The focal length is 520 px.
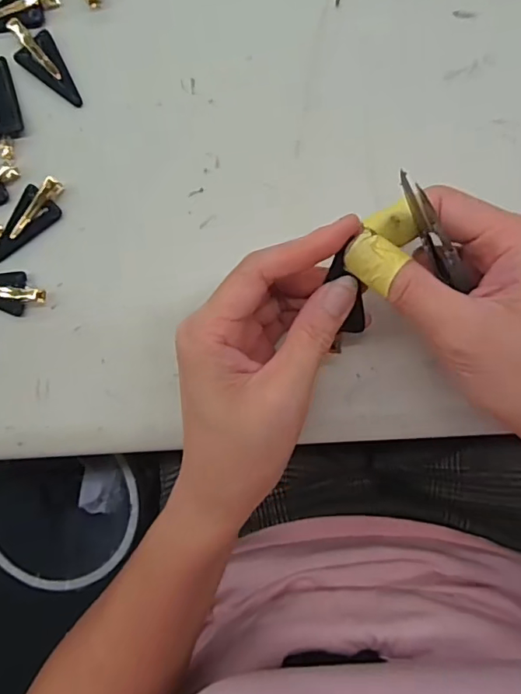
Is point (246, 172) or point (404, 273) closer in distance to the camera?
point (404, 273)

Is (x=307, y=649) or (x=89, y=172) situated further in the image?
(x=307, y=649)

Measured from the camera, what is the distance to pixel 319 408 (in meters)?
0.29

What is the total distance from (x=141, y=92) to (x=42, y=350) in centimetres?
16.4

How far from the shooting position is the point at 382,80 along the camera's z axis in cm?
28.5

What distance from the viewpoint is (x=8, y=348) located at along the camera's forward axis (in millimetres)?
309

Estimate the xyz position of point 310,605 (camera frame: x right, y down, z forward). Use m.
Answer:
(0.032, 0.169, 0.356)

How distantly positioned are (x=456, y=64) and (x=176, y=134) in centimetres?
15.9

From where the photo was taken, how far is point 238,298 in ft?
0.74

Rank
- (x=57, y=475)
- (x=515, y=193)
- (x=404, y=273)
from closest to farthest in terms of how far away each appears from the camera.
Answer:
(x=404, y=273) → (x=515, y=193) → (x=57, y=475)

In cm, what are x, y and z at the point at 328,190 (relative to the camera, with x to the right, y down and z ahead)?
(3.7, -8.7, 28.8)

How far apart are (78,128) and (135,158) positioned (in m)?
0.04

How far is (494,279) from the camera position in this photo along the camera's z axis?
22.2cm

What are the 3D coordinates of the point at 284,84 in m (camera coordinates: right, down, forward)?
(0.013, -0.151, 0.295)

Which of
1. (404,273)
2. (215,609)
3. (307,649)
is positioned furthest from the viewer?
(215,609)

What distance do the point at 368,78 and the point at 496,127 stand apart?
7.4 cm

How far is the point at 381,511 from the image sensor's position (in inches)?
16.81

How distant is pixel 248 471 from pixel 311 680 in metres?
0.11

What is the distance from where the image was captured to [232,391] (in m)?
0.23

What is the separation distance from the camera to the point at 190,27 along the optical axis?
300 millimetres

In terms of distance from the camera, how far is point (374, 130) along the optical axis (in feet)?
0.93

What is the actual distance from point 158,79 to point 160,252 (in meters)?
0.10

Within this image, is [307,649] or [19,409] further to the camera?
[307,649]
